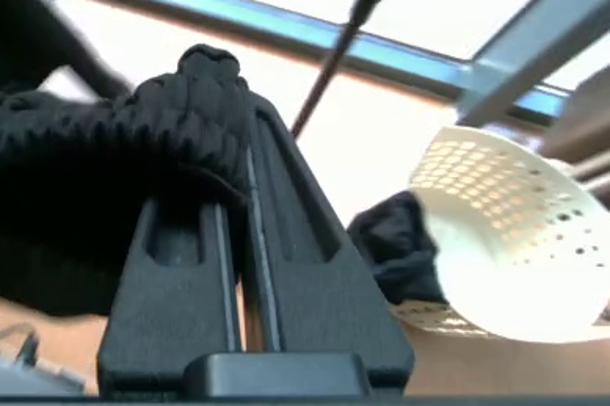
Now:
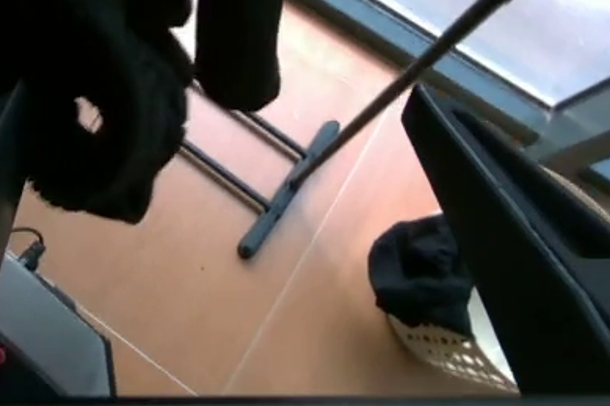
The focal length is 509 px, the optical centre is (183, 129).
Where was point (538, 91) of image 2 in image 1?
[451, 51]
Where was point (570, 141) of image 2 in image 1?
[491, 86]
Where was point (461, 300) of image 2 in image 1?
[428, 272]
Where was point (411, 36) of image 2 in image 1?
[325, 31]
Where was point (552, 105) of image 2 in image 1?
[469, 58]
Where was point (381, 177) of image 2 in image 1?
[336, 169]
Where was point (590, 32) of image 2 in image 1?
out of view
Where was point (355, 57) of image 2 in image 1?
[280, 64]
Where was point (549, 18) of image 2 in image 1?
out of view
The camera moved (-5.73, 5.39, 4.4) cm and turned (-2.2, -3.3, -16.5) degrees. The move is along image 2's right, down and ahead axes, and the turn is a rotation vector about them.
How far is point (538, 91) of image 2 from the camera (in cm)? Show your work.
In image 1: (451, 51)
Lens distortion: small
Corrected for the turn = (451, 51) rotated by (2.2, 3.3, 16.5) degrees = (505, 115)
Parallax in x = 505 − 538 = -33 px
Pixels from centre = 505 − 183 = 322 px
Depth = (focal length × move right − pixels from centre × move ahead) ÷ parallax = (509 × (-5.73) − 322 × 4.4) ÷ (-33) = (-2916.57 − 1416.8) ÷ (-33) = -4333.37 ÷ (-33) = 131.3 cm
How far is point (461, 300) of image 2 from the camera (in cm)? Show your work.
In image 1: (428, 272)
Lens distortion: small
Corrected for the turn = (428, 272) rotated by (2.2, 3.3, 16.5) degrees = (412, 323)
Parallax in x = 412 − 461 = -49 px
Pixels from centre = 412 − 183 = 229 px
Depth = (focal length × move right − pixels from centre × move ahead) ÷ parallax = (509 × (-5.73) − 229 × 4.4) ÷ (-49) = (-2916.57 − 1007.6) ÷ (-49) = -3924.17 ÷ (-49) = 80.1 cm
